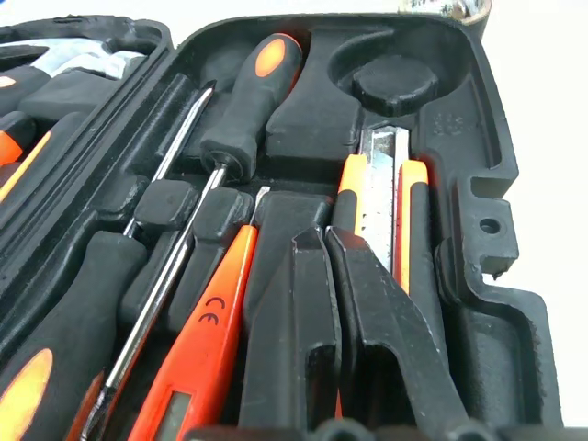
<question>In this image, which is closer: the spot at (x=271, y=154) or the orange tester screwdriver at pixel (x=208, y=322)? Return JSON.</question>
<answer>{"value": "orange tester screwdriver at pixel (x=208, y=322)"}</answer>
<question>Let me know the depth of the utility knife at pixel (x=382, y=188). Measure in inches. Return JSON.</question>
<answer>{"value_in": 4.7}</answer>
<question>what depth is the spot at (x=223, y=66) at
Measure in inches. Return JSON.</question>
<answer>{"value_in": 7.0}</answer>
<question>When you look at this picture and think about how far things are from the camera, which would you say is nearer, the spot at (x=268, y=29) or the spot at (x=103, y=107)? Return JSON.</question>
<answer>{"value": "spot at (x=103, y=107)"}</answer>
